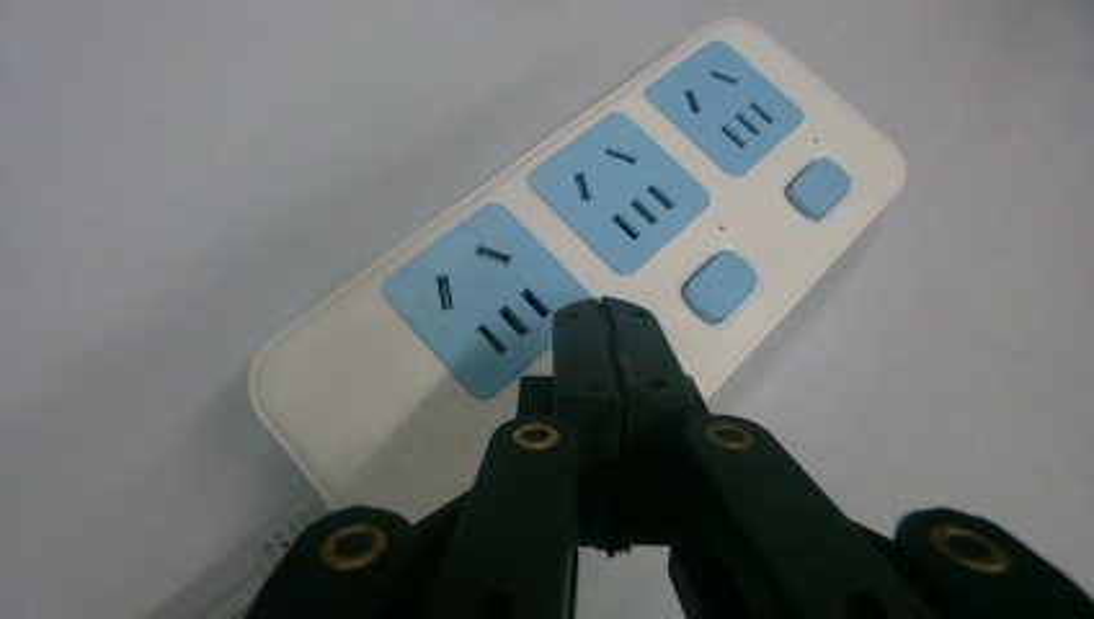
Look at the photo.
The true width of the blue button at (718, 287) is 1.2 cm.
